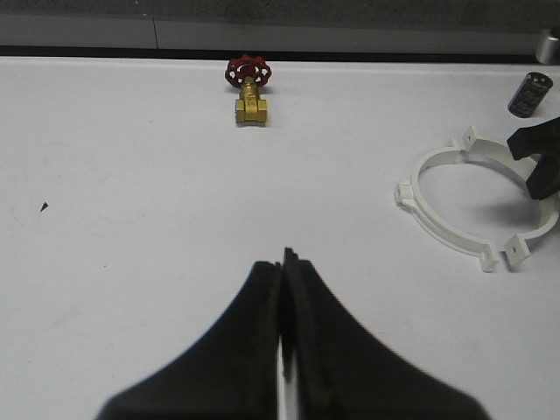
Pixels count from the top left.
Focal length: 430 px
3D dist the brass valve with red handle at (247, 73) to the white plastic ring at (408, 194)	22.1 centimetres
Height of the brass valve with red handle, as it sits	4.2 centimetres
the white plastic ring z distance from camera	40.3 centimetres
